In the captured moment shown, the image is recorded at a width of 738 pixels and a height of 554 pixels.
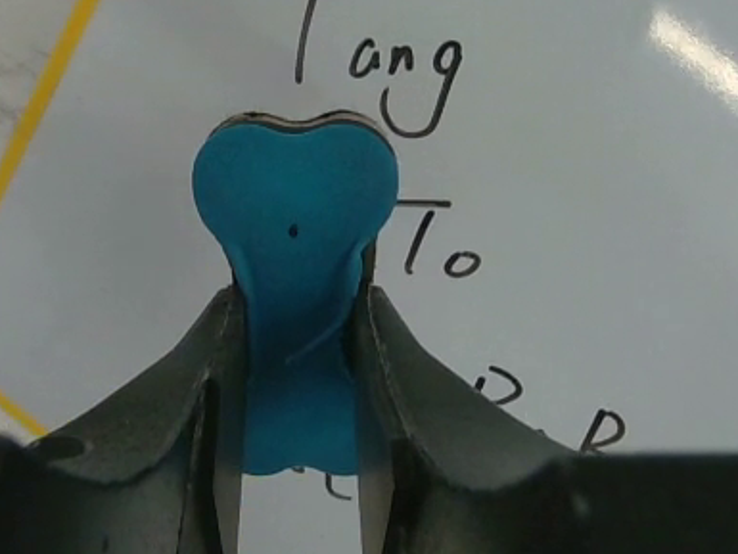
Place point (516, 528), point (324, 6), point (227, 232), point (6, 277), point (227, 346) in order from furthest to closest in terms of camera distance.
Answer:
point (324, 6)
point (6, 277)
point (227, 232)
point (227, 346)
point (516, 528)

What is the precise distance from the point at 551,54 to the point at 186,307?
0.701 feet

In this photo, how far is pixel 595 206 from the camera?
36.9 cm

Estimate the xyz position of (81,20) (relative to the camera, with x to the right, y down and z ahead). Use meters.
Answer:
(-0.133, -0.119, 0.329)

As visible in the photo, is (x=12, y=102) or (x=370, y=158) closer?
(x=370, y=158)

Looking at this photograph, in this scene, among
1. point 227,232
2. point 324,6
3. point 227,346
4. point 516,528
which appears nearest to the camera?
point 516,528

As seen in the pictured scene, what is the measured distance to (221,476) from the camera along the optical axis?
0.099 m

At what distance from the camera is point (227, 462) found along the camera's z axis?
0.107 m

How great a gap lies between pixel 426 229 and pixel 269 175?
0.227 m

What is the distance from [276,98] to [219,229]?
22.3 cm

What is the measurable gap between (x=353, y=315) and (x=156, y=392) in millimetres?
55

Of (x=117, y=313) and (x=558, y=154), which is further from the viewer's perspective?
(x=558, y=154)

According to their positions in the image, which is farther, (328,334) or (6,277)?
(6,277)

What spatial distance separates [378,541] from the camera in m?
0.104

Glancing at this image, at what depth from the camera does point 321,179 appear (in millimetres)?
131

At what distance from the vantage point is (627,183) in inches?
14.67

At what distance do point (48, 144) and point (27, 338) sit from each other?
0.086 meters

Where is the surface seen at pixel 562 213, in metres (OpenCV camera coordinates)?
(0.092, -0.031, 0.366)

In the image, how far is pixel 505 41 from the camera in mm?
365

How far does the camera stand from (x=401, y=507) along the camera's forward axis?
0.082m

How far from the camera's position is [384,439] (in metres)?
0.093

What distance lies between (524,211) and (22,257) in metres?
0.231

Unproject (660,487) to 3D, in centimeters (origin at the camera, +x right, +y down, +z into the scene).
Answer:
(1.3, 0.9, 3.5)
